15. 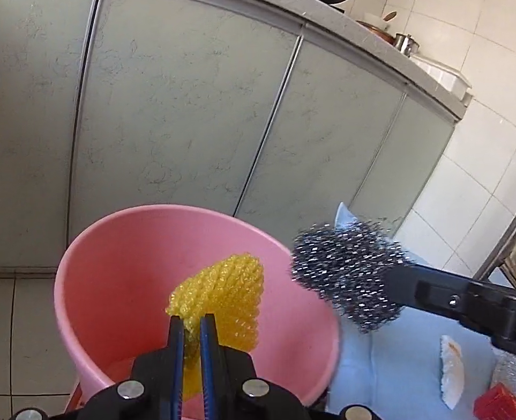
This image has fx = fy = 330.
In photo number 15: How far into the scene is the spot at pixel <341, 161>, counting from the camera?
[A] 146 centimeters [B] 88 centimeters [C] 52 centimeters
B
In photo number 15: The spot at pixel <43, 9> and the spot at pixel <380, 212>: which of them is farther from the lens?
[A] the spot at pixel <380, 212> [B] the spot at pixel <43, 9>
A
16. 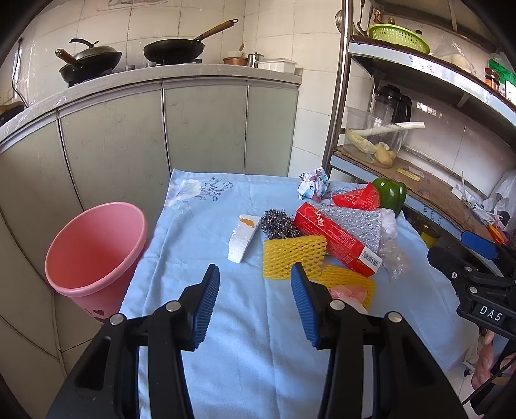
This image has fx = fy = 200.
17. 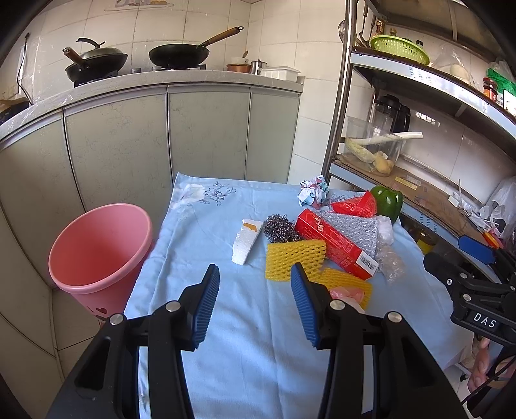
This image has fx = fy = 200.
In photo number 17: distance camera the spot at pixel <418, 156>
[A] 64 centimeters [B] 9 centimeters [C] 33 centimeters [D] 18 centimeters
A
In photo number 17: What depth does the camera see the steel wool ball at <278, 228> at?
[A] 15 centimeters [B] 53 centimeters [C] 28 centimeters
C
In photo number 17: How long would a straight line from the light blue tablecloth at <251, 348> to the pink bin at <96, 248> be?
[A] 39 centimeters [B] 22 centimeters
A
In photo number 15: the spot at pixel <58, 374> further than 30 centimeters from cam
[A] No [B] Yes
B
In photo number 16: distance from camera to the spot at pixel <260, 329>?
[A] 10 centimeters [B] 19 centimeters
B
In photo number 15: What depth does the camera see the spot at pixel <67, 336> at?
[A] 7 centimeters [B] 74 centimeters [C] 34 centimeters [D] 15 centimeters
D
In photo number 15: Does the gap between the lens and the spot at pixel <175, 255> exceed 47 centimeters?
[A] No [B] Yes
A
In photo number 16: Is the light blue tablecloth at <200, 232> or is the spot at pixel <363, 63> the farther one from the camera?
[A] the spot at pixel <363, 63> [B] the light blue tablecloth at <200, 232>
A
